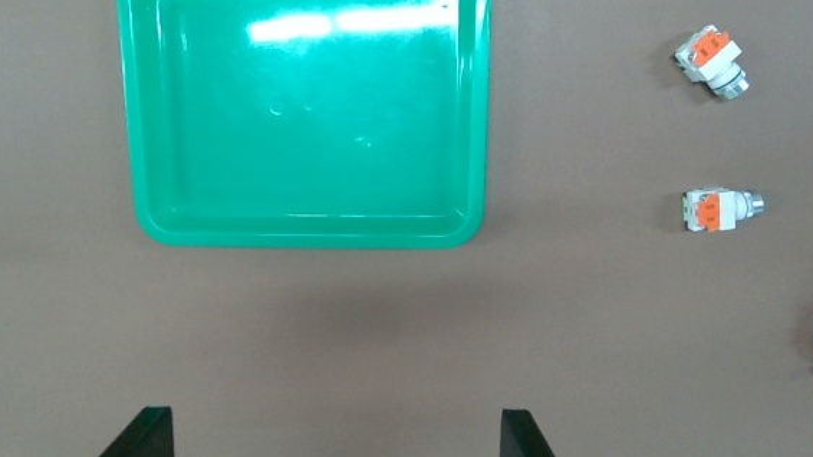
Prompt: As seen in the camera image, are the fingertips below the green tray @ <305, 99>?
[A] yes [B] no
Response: A

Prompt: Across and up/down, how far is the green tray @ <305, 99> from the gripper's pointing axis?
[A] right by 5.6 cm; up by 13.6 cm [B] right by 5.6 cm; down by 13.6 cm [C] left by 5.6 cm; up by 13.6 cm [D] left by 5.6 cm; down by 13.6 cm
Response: C

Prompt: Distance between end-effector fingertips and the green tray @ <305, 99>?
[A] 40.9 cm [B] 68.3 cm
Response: A

